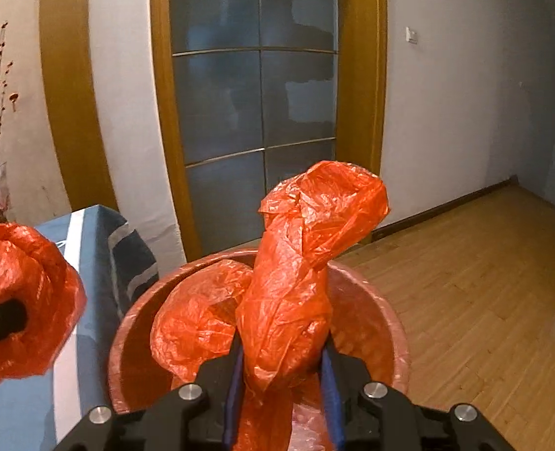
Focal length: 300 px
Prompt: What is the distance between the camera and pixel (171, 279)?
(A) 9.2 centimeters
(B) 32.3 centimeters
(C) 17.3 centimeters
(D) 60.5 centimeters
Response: B

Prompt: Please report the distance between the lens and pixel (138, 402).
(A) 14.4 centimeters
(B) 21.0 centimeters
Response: B

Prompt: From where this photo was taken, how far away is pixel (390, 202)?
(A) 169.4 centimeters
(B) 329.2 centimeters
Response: A

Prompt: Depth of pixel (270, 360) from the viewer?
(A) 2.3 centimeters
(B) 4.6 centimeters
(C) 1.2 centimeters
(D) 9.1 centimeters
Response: D

